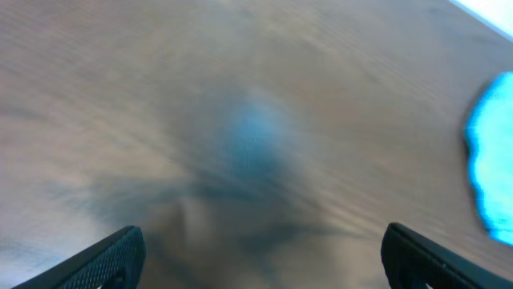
Align with the fuzzy blue cloth at (489,129): left or right? Answer: Right
Along the approach axis only, how far from the fingertips to the fuzzy blue cloth at (489,129)? Answer: 25.9 centimeters
